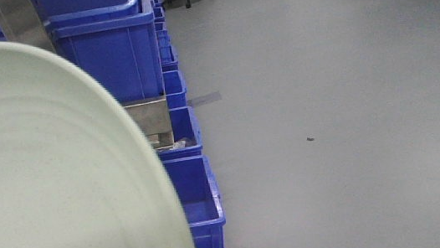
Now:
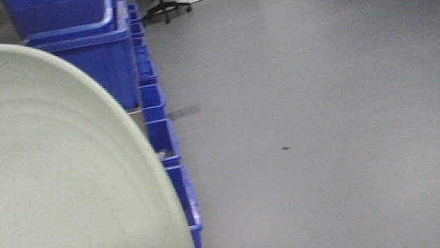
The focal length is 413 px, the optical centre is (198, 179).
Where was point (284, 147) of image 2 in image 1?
[309, 138]
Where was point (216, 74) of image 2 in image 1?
[238, 60]
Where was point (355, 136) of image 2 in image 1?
[384, 129]
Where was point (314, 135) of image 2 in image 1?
[340, 126]
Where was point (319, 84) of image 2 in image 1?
[346, 72]
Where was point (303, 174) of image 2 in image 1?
[327, 167]
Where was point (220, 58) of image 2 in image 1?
[243, 44]
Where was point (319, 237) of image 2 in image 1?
[343, 233]
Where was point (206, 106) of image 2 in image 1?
[227, 94]
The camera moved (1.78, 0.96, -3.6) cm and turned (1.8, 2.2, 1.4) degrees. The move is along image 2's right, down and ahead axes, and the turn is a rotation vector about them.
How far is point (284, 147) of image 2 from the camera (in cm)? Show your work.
In image 1: (309, 138)
Lens distortion: small
With the camera's turn undone = (309, 138) rotated by (-1.8, -2.2, -1.4) degrees = (291, 149)
Parallax in x = 291 - 284 = 7 px, too small to triangulate
Estimated depth ~ 178.6 cm
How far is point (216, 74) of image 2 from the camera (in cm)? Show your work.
In image 1: (238, 60)
Lens distortion: small
With the camera's turn undone = (238, 60) rotated by (-1.8, -2.2, -1.4) degrees = (219, 74)
Parallax in x = 219 - 216 = 3 px, too small to triangulate
Estimated depth ~ 257.1 cm
